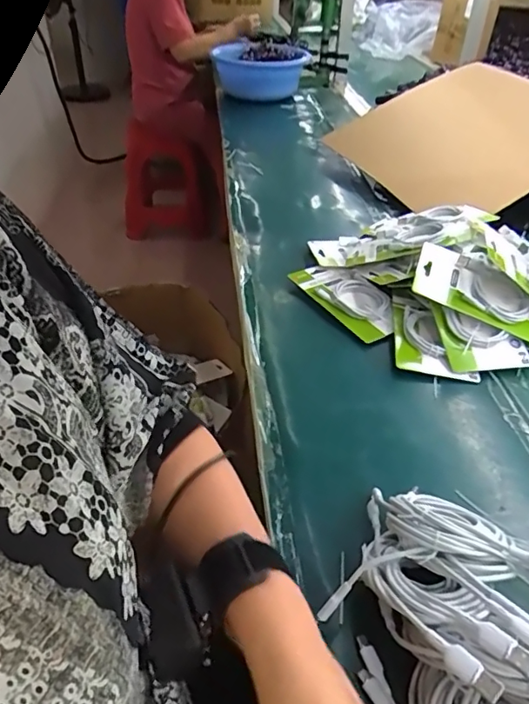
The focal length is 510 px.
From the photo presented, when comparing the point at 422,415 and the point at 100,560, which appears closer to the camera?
the point at 100,560

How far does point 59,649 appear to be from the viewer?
0.213 meters

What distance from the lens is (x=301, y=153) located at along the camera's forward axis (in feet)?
4.554

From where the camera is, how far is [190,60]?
6.845 feet

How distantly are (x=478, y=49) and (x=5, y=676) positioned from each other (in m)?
2.254

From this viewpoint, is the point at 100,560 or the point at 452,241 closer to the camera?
the point at 100,560

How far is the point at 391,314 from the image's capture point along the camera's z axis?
69.4 centimetres

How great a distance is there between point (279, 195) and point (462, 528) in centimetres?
89.6

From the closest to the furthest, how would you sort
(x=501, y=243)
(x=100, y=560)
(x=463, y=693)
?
(x=100, y=560) → (x=463, y=693) → (x=501, y=243)

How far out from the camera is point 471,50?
1885 mm

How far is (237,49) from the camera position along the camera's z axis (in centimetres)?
178.0

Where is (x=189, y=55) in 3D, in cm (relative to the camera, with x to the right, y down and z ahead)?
(-30.5, -120.3, 208.3)

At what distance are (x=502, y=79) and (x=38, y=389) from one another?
1346mm

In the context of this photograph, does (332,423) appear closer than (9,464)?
No

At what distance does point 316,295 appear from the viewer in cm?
72.6

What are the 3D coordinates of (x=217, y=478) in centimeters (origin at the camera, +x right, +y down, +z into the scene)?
(-3.4, 9.3, 37.7)

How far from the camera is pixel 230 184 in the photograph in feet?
3.517

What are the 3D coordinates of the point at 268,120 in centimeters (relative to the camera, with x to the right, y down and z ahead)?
(1.1, -68.0, 150.9)

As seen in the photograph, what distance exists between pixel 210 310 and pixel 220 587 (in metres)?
0.852

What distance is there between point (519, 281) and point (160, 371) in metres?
0.461

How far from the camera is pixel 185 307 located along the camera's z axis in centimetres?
118.5

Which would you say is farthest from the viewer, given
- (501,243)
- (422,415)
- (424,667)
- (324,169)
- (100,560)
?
(324,169)

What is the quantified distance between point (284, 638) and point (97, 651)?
0.106 meters
